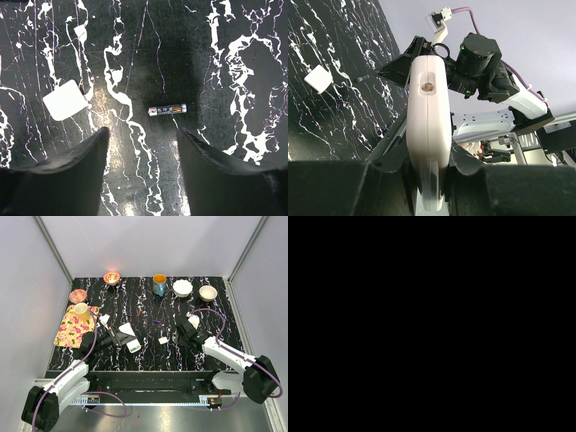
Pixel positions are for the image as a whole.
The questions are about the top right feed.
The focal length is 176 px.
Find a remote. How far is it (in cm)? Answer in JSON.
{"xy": [428, 108], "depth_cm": 6.9}
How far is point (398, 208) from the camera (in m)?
0.065
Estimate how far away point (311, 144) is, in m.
0.265
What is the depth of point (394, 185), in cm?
5.0
